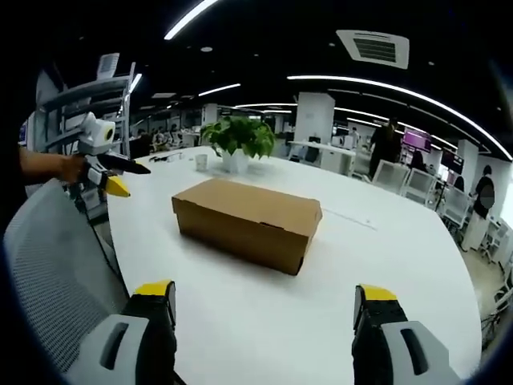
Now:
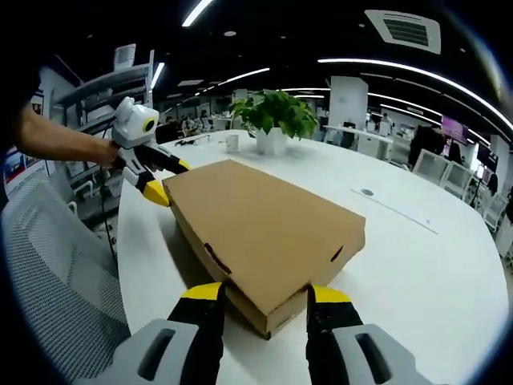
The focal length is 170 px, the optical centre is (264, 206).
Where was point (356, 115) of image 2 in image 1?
[321, 130]
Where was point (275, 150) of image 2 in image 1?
[238, 168]
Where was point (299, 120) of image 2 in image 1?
[259, 142]
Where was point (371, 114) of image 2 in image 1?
[337, 128]
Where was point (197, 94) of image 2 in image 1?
[169, 107]
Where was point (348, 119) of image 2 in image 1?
[313, 133]
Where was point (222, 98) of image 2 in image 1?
[192, 112]
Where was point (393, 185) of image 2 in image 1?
[342, 194]
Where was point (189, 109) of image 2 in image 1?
[160, 122]
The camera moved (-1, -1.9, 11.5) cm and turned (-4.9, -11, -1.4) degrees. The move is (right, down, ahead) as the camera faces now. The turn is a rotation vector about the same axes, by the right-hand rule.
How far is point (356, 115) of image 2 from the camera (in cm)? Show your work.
Match in image 1: (321, 130)
Lens distortion: too large to triangulate
Depth ≈ 422.6 cm
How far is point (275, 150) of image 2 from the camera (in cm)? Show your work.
Match in image 1: (238, 168)
Lens distortion: small
With the camera's turn undone = (238, 168) rotated by (4.9, 11, 1.4) degrees = (272, 153)
Parallax in x = 272 - 275 = -3 px, too small to triangulate
Depth ≈ 71.2 cm
